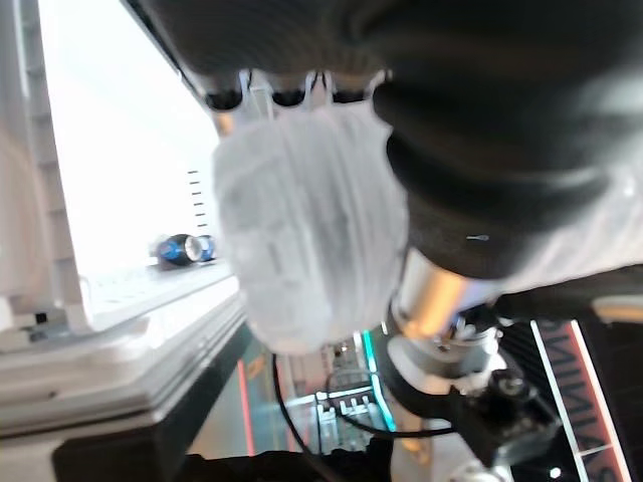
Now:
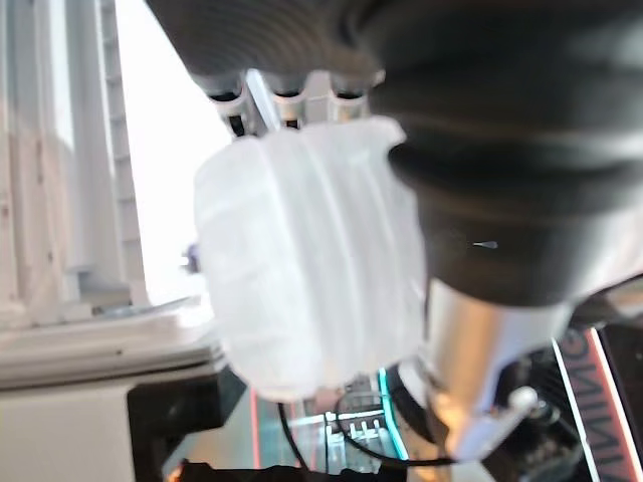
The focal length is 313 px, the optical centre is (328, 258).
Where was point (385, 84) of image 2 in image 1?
on the gripper
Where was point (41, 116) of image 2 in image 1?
out of view
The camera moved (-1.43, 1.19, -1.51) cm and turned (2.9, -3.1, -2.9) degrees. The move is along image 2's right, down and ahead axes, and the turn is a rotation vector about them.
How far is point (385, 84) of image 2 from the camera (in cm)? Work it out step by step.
Same point in image 1: it moves with the camera, so can't triangulate
Estimated depth ≈ 6.0 cm
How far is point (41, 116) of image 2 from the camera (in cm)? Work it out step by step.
Same point in image 1: out of view, so can't triangulate
Estimated depth ≈ 22.8 cm
